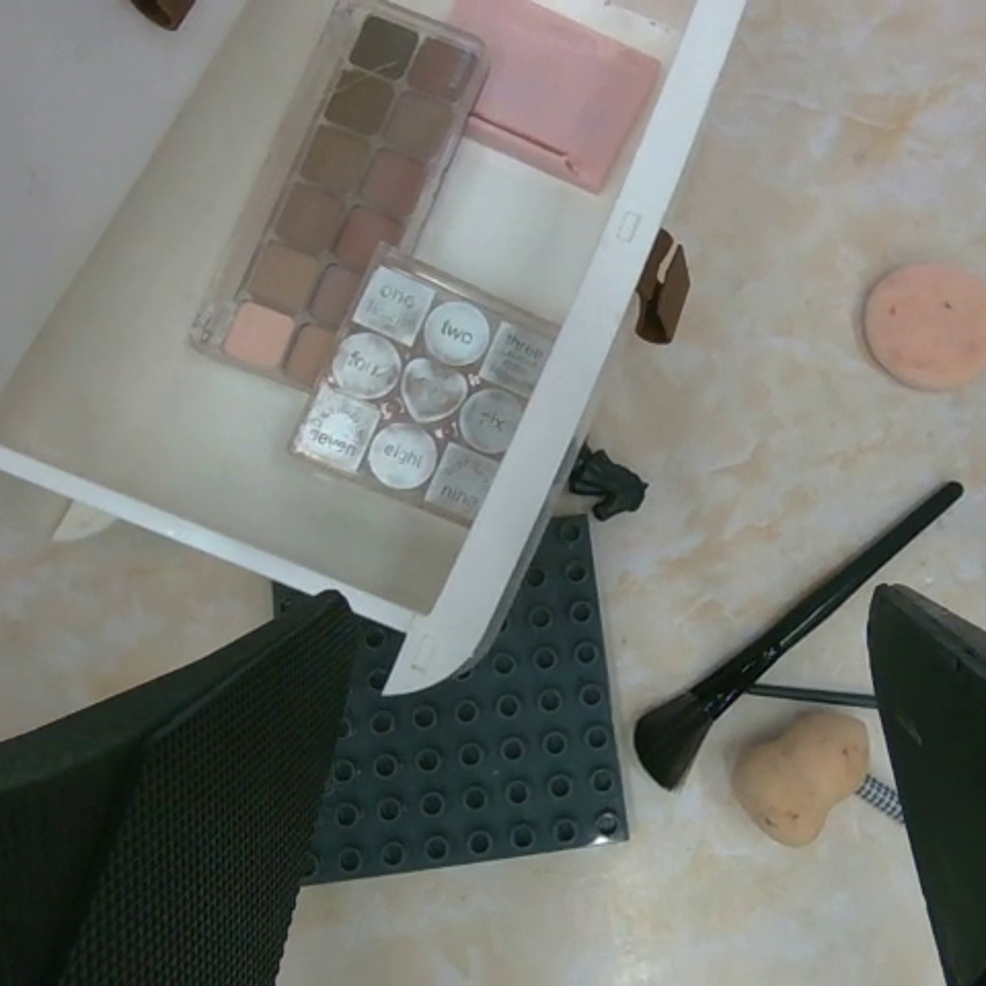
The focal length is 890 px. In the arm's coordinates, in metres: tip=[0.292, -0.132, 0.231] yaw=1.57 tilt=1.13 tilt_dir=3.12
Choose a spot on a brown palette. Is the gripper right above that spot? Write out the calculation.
Brown palette: at (393, 107)
Where the gripper would land: (588, 676)
Offset right in the picture ≈ -0.067 m
Offset up in the picture ≈ 0.177 m
Picture right, in the arm's axes = (cos(yaw), sin(yaw)) = (cos(1.57), sin(1.57)) = (0.001, 1.000)
Picture up, in the arm's axes = (-sin(yaw), cos(yaw)) = (-1.000, 0.001)
Move = offset right × picture right + offset up × picture up = -0.067 × (0.001, 1.000) + 0.177 × (-1.000, 0.001) = (-0.177, -0.067) m
Goal = tip + move = (0.292, -0.132) + (-0.177, -0.067) = (0.115, -0.199) m
Distance to move = √((-0.177)² + (-0.067)²) = 0.189 m
Lined up (within 0.02 m)? 0.189 ≥ 0.02, so no
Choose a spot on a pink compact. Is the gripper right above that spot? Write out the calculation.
Pink compact: at (567, 91)
Where the gripper would land: (588, 676)
Offset right in the picture ≈ -0.010 m
Offset up in the picture ≈ 0.191 m
Picture right, in the arm's axes = (cos(yaw), sin(yaw)) = (cos(1.57), sin(1.57)) = (0.001, 1.000)
Picture up, in the arm's axes = (-sin(yaw), cos(yaw)) = (-1.000, 0.001)
Move = offset right × picture right + offset up × picture up = -0.010 × (0.001, 1.000) + 0.191 × (-1.000, 0.001) = (-0.191, -0.010) m
Goal = tip + move = (0.292, -0.132) + (-0.191, -0.010) = (0.101, -0.142) m
Distance to move = √((-0.191)² + (-0.010)²) = 0.191 m
Lined up (within 0.02 m)? 0.191 ≥ 0.02, so no
